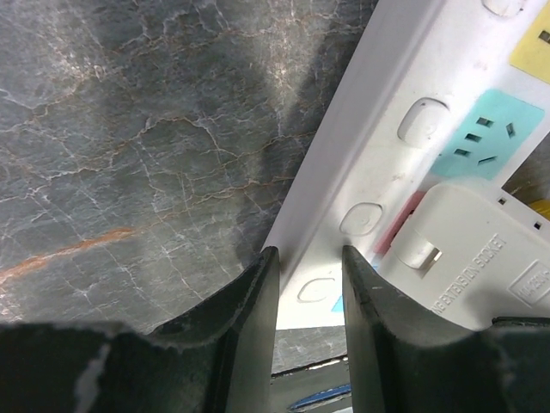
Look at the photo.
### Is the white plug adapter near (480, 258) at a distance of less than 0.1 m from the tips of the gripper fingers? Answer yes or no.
yes

